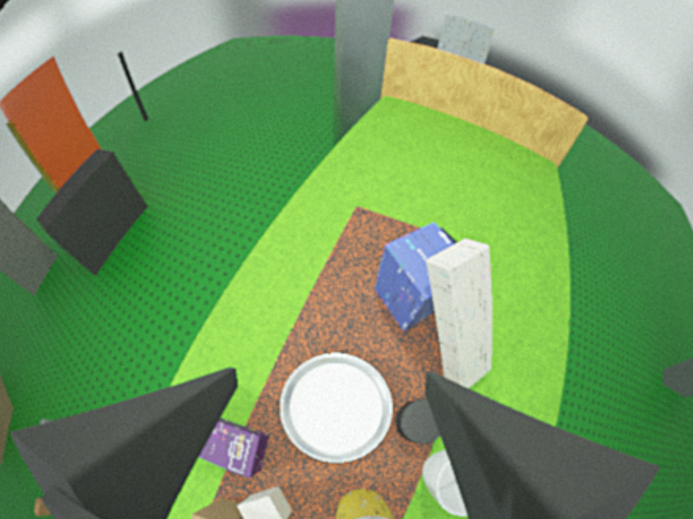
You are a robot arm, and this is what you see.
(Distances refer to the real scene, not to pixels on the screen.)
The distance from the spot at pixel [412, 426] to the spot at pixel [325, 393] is 12.6 centimeters.
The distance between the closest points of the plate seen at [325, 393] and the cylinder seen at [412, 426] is 0.9 centimeters.
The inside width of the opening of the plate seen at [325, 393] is 14.6 centimeters.
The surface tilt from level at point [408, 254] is 0 degrees.
